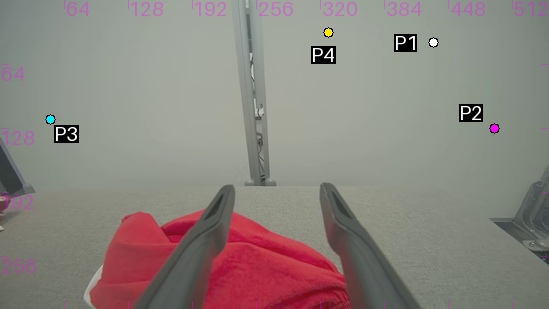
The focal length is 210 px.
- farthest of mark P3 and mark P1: mark P3
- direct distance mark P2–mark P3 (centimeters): 140.3
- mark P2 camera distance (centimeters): 58.5
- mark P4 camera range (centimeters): 55.4
